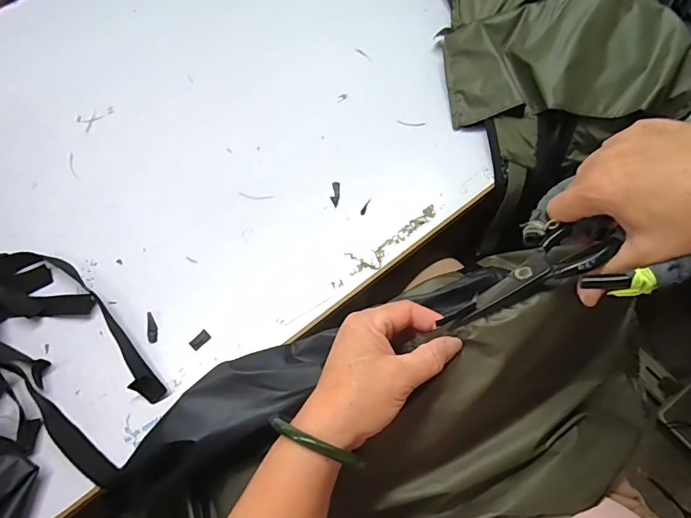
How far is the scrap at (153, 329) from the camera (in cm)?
41.8
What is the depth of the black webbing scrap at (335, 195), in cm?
46.8
